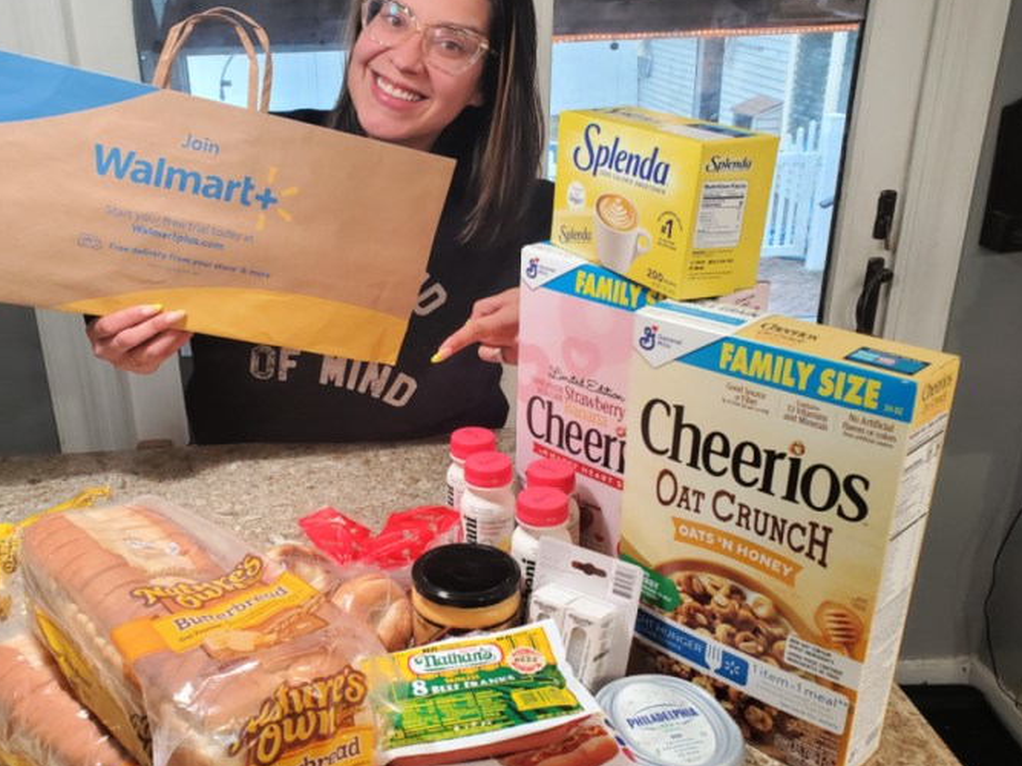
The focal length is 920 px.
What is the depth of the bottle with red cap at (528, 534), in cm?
76.3
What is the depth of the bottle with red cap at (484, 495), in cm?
80.6
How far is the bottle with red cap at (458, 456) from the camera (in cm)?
88.3
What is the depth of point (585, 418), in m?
0.82
